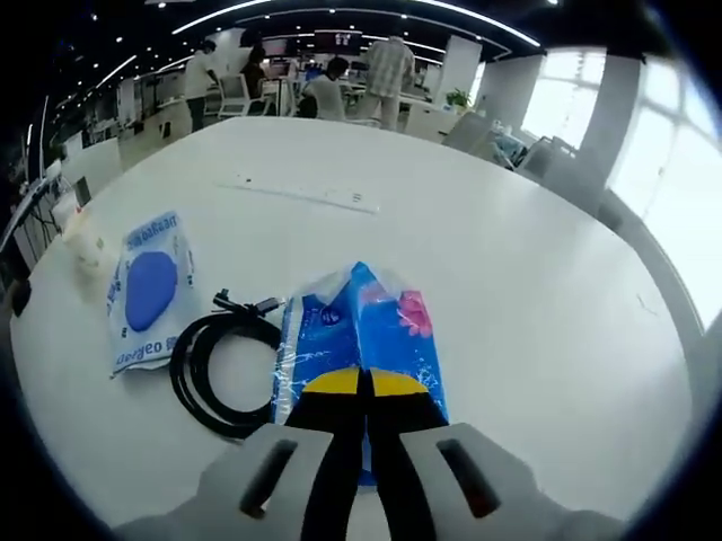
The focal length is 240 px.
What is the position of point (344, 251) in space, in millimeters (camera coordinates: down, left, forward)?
(-17, 25, 278)

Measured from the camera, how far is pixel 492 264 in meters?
0.310

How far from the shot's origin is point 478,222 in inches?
15.38

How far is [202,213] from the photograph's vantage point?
29.0 cm

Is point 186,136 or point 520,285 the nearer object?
point 520,285

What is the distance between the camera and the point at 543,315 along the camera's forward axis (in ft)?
0.832

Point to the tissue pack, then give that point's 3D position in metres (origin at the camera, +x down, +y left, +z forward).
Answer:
[359, 338], at (0.038, 0.003, 0.120)

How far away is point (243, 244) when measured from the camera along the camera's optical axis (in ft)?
0.855

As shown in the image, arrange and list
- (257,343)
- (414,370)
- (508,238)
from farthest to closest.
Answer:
(508,238) → (257,343) → (414,370)

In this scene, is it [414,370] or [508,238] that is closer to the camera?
[414,370]

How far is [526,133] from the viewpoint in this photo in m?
2.859

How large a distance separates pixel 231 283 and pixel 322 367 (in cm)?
14.8

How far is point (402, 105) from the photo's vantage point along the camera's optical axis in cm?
244.2

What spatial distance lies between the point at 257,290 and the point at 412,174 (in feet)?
1.341

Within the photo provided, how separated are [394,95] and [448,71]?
125.85 inches

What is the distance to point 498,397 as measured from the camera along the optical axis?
172mm

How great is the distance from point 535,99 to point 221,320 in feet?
15.284

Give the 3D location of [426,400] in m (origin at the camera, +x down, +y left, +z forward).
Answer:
(0.051, -0.023, 0.078)
